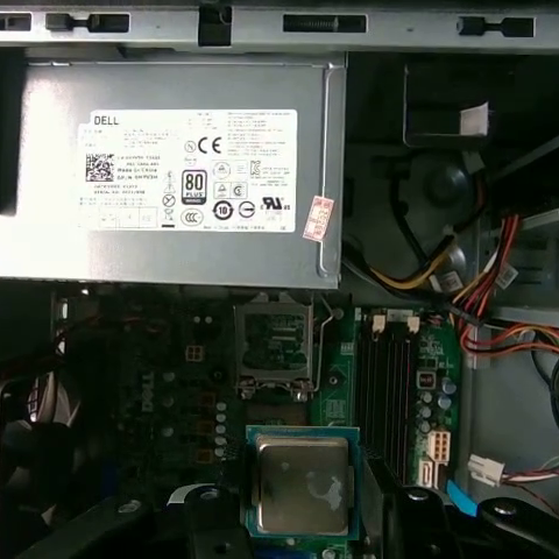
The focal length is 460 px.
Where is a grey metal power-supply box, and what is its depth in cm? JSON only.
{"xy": [156, 175], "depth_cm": 16.1}
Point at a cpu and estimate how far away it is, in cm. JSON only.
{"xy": [298, 482], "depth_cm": 14.9}
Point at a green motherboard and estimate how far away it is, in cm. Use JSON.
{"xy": [339, 362], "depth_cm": 29.6}
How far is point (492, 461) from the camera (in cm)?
28.9
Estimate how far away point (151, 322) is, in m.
0.300
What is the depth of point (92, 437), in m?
0.252
